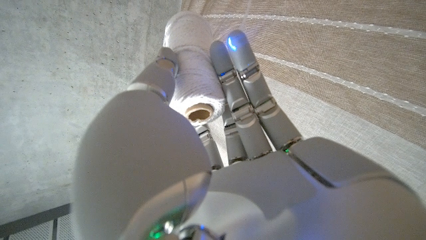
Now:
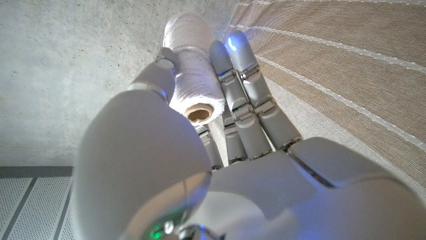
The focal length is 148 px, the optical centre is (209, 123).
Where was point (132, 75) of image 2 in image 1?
[91, 93]
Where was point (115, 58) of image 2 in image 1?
[66, 80]
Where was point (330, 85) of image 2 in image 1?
[275, 53]
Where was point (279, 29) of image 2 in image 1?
[224, 13]
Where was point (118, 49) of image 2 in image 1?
[66, 69]
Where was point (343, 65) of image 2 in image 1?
[280, 33]
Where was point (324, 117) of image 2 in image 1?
[276, 82]
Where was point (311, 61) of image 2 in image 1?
[256, 37]
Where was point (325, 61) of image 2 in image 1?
[267, 34]
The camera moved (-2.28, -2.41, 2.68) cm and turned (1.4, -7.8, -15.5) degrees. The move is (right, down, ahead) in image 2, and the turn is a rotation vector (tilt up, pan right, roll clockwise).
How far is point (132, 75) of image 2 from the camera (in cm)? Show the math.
Match in image 1: (91, 93)
Lens distortion: small
With the camera's turn undone = (91, 93) rotated by (-1.4, 7.8, 15.5) degrees = (132, 74)
Shift in y = 74 - 75 = -1 px, too small to triangulate
Depth by eye ~ 91.0 cm
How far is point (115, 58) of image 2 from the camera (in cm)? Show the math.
Match in image 1: (66, 80)
Lens distortion: small, but non-square pixels can throw off triangulation
Depth by eye ~ 82.7 cm
